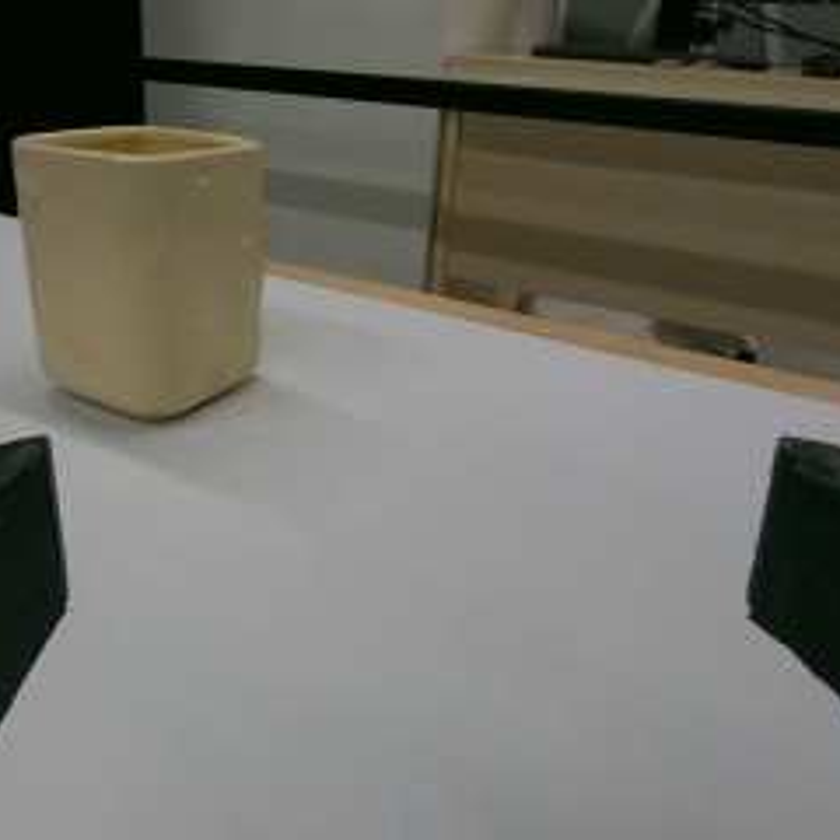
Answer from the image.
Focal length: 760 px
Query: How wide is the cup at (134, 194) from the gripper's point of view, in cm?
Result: 9.6
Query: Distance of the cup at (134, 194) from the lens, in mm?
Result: 274
